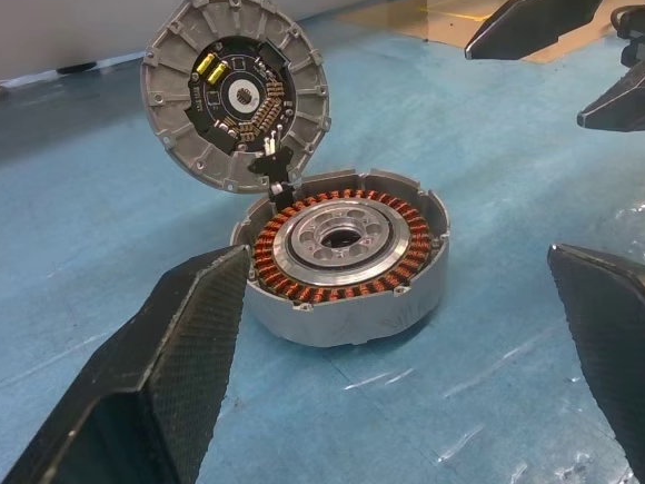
gripper aperture needed for the lid located at (234, 84)? (in inches) Answer in JSON. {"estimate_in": 3.4}
